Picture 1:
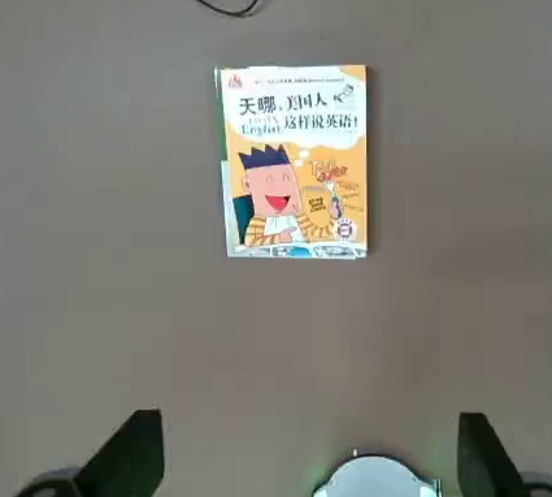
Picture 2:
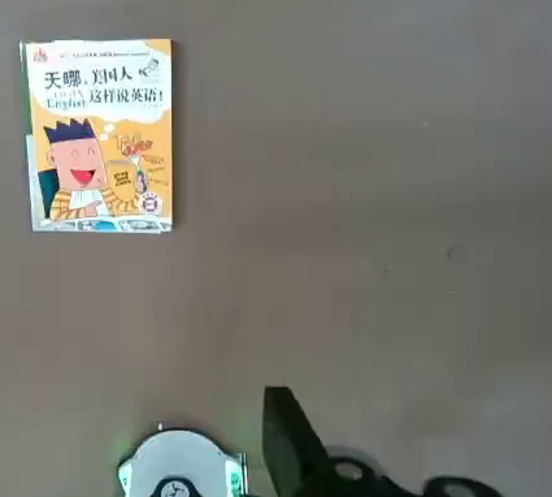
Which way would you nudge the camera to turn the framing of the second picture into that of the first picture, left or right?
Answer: left
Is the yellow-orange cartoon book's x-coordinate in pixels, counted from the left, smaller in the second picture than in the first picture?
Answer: yes
